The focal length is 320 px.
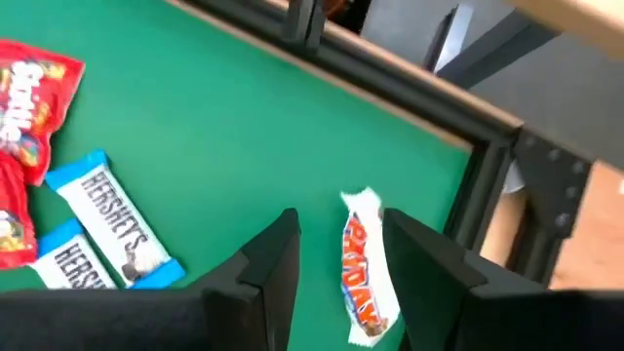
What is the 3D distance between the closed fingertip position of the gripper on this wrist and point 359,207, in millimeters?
100

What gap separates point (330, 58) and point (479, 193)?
134 millimetres

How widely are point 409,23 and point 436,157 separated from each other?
0.309 ft

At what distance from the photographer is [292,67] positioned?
0.218 meters

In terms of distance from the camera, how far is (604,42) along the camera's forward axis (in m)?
0.250

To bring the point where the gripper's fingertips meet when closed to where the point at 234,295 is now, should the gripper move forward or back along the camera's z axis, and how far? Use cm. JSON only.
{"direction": "back", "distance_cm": 5.5}

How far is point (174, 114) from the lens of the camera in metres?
0.204

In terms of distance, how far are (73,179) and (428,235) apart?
0.659 feet

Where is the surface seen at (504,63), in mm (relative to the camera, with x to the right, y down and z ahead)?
(140, -80, 227)

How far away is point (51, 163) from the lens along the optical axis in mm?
191

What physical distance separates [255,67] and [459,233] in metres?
0.174

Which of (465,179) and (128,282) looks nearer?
(128,282)

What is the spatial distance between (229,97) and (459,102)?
15.4cm

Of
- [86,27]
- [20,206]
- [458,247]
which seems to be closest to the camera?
[458,247]

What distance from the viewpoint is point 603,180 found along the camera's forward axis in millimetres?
235

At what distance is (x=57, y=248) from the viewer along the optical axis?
0.182 m

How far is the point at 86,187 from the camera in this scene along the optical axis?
0.187 m

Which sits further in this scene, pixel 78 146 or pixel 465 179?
pixel 465 179

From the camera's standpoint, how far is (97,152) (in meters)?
0.194

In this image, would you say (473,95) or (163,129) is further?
(473,95)

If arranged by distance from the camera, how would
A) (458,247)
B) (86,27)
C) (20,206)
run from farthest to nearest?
(86,27) > (20,206) > (458,247)

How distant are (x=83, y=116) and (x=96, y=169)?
3.6 centimetres

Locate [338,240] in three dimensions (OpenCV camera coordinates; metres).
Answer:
(0.019, 0.043, 0.208)

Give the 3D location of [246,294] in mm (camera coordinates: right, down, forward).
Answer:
(-11, 21, 55)

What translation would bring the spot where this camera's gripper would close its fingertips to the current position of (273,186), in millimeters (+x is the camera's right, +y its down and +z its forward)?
(-34, -11, 98)

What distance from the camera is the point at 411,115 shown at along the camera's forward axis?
22.3cm

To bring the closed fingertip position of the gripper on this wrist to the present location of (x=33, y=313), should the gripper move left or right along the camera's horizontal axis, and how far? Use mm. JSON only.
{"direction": "left", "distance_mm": 41}
